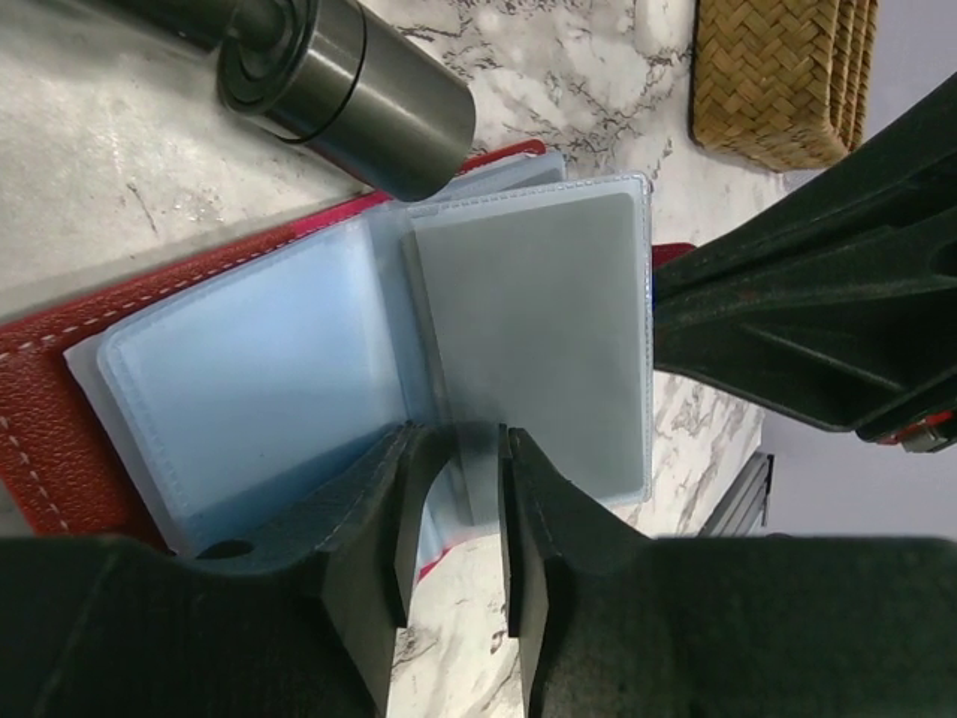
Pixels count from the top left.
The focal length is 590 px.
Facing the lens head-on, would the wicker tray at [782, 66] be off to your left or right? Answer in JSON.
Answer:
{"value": "left"}
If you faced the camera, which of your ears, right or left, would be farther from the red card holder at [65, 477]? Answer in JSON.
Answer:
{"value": "left"}
